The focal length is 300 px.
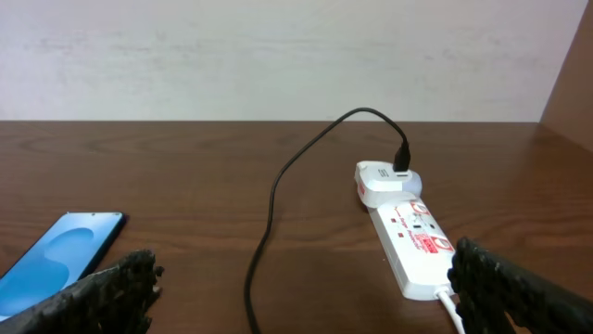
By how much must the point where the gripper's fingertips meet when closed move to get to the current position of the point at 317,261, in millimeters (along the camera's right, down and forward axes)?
(24, 63, 214)

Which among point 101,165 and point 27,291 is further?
point 101,165

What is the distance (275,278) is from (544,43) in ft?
2.09

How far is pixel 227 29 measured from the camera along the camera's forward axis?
520mm

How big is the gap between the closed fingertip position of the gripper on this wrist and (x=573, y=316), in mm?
65

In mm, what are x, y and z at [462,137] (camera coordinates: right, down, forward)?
(320, -53, 566)

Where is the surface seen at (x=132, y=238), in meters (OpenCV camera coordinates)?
(-0.179, 0.081, 0.331)

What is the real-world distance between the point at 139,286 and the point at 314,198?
1.060ft

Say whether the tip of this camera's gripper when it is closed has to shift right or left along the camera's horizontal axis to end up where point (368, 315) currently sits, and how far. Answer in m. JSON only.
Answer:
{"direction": "right", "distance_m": 0.064}

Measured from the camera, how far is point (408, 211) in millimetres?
331

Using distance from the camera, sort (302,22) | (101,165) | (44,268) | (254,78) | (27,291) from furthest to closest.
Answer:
(254,78)
(302,22)
(101,165)
(44,268)
(27,291)

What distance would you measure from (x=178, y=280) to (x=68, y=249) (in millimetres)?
125

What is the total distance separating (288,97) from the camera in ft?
1.93

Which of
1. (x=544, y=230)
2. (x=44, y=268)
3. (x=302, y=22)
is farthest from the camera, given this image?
(x=302, y=22)

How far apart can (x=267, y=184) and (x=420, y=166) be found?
0.24 meters

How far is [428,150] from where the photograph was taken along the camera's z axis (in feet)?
1.69

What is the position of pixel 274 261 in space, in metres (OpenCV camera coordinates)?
(-0.020, 0.098, 0.309)

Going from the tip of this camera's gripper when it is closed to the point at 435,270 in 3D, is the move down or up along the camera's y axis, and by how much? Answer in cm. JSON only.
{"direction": "down", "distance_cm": 5.9}

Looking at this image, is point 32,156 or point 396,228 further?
point 32,156

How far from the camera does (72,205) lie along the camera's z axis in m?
0.38

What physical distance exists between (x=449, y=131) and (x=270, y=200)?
411 mm

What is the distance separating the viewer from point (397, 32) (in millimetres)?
531

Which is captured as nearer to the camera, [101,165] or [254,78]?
[101,165]

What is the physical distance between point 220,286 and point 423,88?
1.691 feet

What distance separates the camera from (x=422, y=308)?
264 millimetres

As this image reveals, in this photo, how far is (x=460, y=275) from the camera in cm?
9.0

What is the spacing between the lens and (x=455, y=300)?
0.849ft
